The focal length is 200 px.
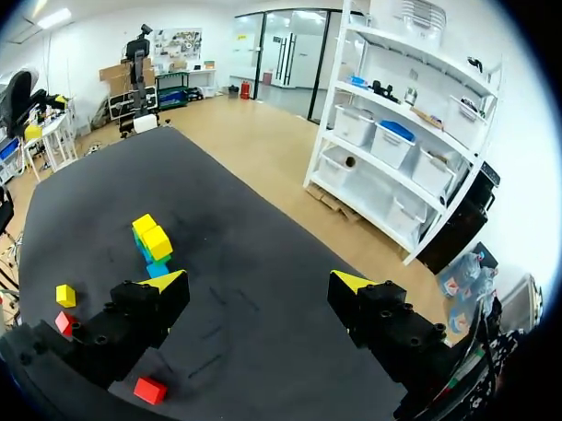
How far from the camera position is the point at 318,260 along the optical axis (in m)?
0.346

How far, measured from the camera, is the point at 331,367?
0.680 feet

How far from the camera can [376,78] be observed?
1219mm

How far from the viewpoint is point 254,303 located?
0.881 ft

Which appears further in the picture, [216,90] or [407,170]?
[216,90]

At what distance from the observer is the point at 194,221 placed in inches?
14.08

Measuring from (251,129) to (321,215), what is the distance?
1.641 metres

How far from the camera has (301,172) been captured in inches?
74.77

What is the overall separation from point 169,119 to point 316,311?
10.475 feet

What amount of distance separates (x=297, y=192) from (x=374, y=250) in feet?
2.640

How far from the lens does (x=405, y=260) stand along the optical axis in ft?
4.093

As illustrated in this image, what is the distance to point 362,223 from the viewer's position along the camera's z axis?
151.5 centimetres

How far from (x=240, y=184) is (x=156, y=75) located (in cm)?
358.8

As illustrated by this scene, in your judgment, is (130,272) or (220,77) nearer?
(130,272)

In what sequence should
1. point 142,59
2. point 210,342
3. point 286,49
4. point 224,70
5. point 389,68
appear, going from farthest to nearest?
point 224,70
point 286,49
point 142,59
point 389,68
point 210,342

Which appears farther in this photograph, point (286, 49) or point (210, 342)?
point (286, 49)

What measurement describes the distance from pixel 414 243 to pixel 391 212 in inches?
12.64

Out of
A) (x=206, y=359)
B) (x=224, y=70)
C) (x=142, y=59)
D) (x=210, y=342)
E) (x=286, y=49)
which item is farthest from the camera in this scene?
(x=224, y=70)

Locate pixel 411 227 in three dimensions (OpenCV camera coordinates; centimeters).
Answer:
(95.1, 12.5, 118.5)

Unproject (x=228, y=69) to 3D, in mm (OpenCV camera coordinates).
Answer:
(-1096, -3146, 3393)

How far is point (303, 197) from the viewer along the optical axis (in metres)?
1.629

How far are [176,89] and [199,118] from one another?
1.013 metres

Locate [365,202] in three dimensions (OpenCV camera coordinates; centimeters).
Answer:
(67.1, -6.2, 144.8)
